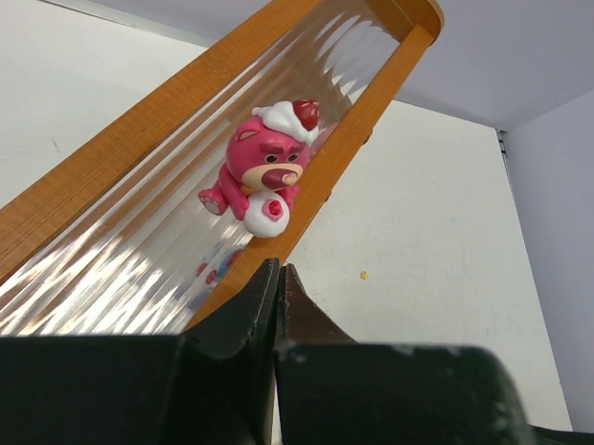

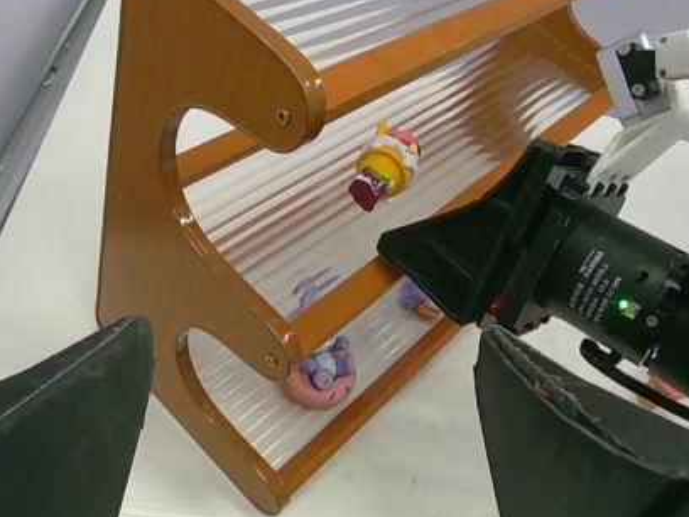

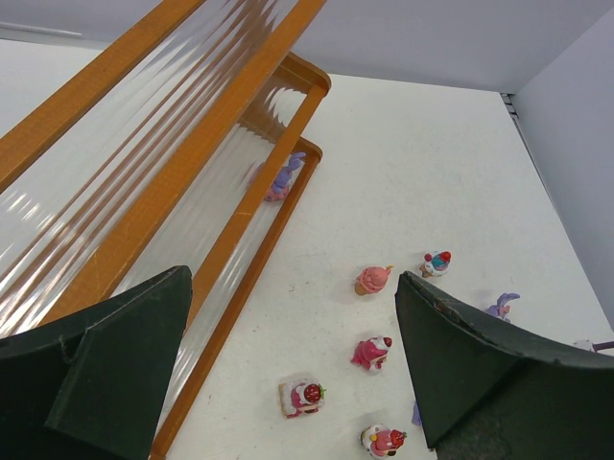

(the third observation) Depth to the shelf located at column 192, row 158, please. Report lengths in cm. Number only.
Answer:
26.1
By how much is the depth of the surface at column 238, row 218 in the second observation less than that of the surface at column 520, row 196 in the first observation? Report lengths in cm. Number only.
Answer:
53.5
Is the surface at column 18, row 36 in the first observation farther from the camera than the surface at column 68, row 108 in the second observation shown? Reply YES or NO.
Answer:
NO
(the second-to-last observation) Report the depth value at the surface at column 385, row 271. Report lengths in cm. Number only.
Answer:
39.6
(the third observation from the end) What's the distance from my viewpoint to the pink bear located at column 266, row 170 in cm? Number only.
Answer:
15.5
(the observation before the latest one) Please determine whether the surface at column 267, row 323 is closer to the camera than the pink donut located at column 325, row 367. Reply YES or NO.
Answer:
YES
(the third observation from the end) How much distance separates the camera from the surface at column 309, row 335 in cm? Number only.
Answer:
7.7
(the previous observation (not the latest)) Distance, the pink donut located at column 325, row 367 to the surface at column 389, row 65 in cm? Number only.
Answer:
26.1
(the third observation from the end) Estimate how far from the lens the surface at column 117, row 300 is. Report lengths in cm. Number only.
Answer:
15.6
